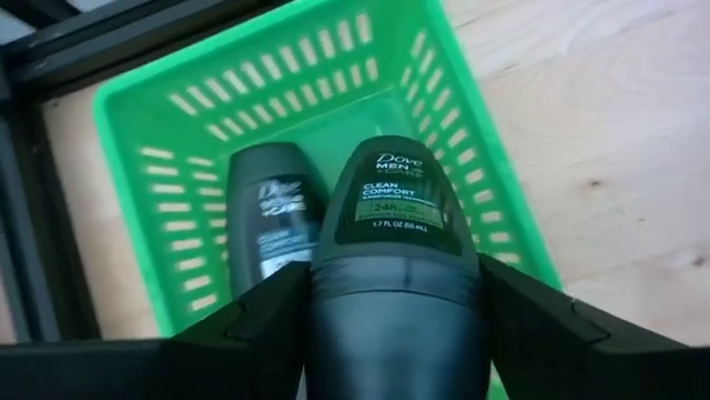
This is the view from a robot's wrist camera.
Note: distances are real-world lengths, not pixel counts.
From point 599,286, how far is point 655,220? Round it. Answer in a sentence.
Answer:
They're about 4 cm apart.
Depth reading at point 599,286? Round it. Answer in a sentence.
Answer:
I'd say 15 cm.
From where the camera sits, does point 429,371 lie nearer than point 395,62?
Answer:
Yes
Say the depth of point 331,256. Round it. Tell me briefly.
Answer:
9 cm or so.
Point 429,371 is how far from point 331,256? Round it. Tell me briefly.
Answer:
About 3 cm, straight-line.
